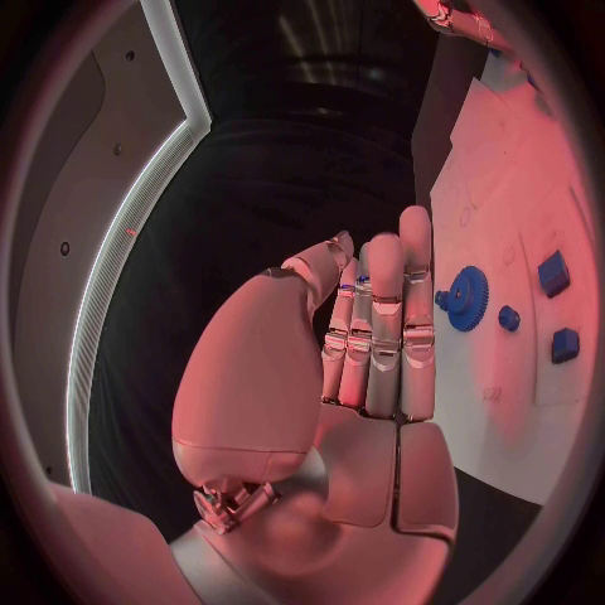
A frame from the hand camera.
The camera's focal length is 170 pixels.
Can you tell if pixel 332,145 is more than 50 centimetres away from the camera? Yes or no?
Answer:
yes
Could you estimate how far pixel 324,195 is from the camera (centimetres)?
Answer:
77.9 centimetres, roughly.
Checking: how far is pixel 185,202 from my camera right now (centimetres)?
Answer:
Its depth is about 86.3 centimetres.
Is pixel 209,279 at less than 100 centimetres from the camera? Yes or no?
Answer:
yes
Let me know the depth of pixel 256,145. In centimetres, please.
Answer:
Somewhere near 93.3 centimetres.
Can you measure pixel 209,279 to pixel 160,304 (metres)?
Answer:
My estimate is 0.316 metres.
